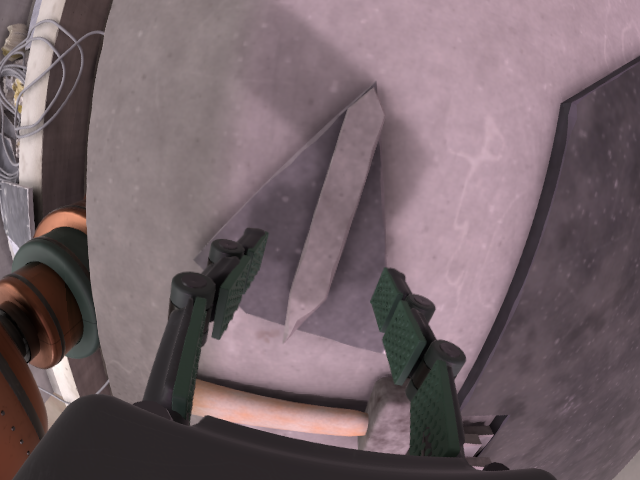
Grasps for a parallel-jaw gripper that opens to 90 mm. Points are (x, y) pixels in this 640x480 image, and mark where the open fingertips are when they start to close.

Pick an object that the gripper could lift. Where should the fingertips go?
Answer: [[296, 217], [361, 237]]

